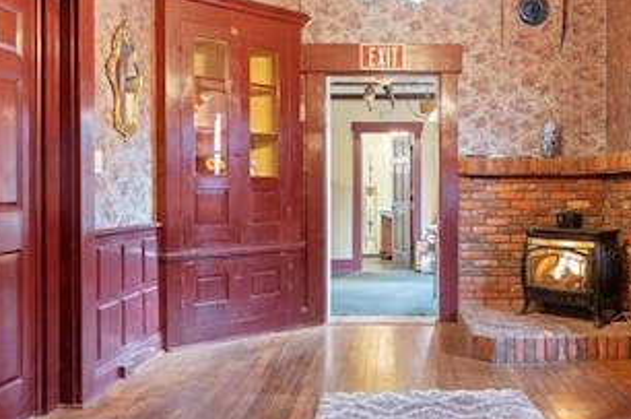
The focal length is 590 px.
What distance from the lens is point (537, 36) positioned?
4.71 meters

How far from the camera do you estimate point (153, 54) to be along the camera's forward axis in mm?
4326

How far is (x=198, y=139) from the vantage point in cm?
455

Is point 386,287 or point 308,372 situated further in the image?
point 386,287

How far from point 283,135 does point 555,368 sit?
2.69 metres

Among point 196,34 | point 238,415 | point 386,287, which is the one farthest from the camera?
point 386,287

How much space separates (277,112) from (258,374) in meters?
2.08

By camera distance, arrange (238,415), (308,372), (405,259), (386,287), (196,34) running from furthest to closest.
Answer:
(405,259) → (386,287) → (196,34) → (308,372) → (238,415)

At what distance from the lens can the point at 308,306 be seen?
499cm

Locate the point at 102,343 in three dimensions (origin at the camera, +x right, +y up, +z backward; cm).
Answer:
(-116, -75, -362)

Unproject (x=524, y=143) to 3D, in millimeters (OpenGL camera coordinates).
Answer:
(1770, 557, -4766)

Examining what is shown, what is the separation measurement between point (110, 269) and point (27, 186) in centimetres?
75

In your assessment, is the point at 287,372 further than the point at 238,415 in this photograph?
Yes

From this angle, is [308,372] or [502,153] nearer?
[308,372]

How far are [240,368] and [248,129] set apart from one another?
181 cm

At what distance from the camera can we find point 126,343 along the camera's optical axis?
12.8 ft

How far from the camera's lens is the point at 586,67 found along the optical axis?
184 inches

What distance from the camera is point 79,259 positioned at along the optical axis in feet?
11.0

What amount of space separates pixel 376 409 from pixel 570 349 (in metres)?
1.50

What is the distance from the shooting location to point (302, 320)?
4.97 m

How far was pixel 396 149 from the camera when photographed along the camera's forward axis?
9.58m

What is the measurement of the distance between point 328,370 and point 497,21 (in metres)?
3.11

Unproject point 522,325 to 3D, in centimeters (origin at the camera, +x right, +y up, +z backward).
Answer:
(147, -81, -404)
